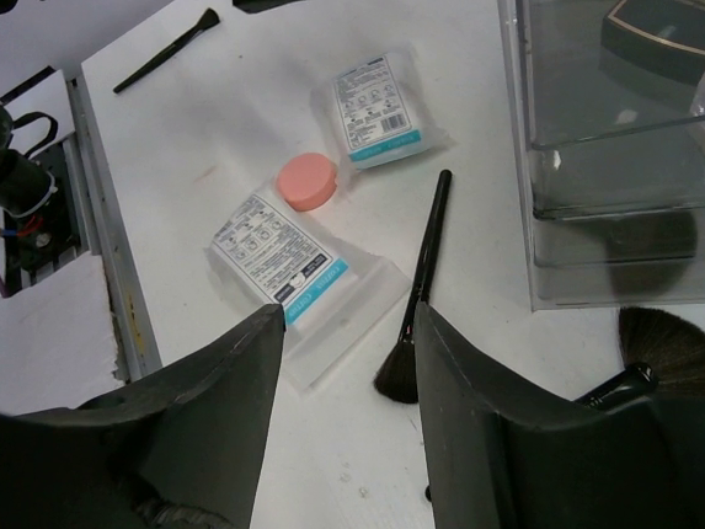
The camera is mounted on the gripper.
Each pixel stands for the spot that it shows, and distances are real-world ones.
Operator: Kindly provide the distance between the spot at 68,78 and the spot at 325,151.
Robot: 55.3 centimeters
Operator: Which has the larger distance to the camera, the spot at 410,239 or the spot at 68,78?
Robot: The spot at 68,78
Operator: Which lies at the greater depth: the spot at 475,25 or the spot at 642,59?
Robot: The spot at 475,25
Operator: Please identify which of the spot at 390,247 and the spot at 665,246 is nearest the camera.
Robot: The spot at 665,246
Operator: Give me the depth of the spot at 325,151.
Robot: 46.9 centimeters
Operator: Measure the spot at 475,25 to the spot at 390,247, straight line.
Robot: 26.7 centimeters
Operator: Can you measure the spot at 665,246 to the spot at 410,239?
Robot: 18.4 centimeters
